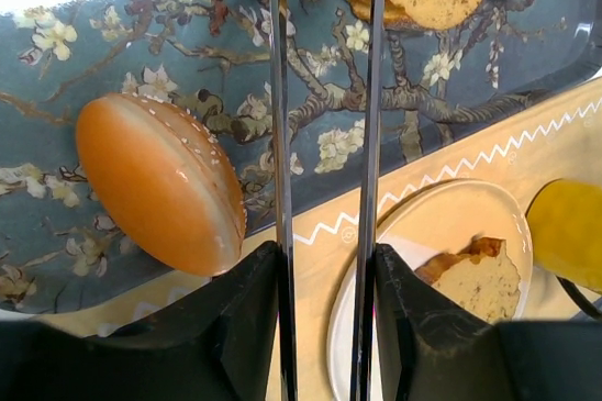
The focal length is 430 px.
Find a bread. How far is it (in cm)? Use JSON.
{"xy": [160, 175], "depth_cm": 15.0}
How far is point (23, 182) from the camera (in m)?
0.169
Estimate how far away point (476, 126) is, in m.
0.285
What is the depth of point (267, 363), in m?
0.123
